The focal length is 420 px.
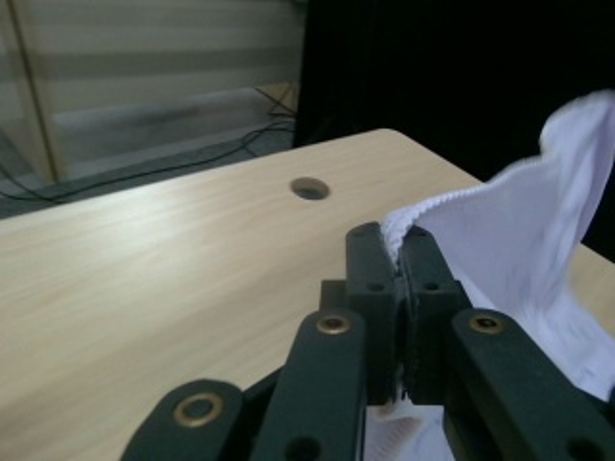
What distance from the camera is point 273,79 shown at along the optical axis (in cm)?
188.2

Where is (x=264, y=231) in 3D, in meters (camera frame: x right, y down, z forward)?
(-0.044, 0.001, 0.439)

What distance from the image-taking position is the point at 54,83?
1.293m

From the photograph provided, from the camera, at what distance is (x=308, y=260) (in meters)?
0.415

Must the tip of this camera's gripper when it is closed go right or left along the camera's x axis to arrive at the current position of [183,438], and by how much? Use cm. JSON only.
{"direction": "left", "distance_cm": 3.5}

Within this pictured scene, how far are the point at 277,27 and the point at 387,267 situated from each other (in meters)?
1.862

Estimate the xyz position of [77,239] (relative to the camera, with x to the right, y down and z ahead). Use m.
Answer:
(-0.204, 0.008, 0.392)

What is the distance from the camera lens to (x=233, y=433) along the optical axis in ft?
0.174

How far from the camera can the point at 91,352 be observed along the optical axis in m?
0.309

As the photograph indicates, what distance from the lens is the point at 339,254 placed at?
16.87 inches

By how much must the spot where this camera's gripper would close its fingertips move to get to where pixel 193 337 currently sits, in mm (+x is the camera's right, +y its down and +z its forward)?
(-107, 75, 218)

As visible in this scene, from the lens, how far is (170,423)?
54mm

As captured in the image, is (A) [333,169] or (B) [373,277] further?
(A) [333,169]

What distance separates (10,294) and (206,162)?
148.0 centimetres

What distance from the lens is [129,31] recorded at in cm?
135.3

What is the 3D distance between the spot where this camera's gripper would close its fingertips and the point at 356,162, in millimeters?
487

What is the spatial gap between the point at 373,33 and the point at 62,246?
1.226 meters

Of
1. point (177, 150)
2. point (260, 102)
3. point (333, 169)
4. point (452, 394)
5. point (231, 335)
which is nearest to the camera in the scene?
point (452, 394)

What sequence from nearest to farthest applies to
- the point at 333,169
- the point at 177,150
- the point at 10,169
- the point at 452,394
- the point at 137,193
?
the point at 452,394
the point at 137,193
the point at 333,169
the point at 10,169
the point at 177,150

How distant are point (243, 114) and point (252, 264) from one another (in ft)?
6.000

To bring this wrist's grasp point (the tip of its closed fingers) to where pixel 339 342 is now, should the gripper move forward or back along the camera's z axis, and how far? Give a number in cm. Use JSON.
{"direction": "back", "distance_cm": 4.6}

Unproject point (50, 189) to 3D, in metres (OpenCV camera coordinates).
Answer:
(-0.825, -0.134, 1.423)

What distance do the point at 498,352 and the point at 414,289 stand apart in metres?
0.020

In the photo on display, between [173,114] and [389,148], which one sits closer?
[389,148]

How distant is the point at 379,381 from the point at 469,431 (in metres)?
0.018

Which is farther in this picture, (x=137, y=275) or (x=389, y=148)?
(x=389, y=148)

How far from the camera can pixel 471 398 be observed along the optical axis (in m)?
0.064
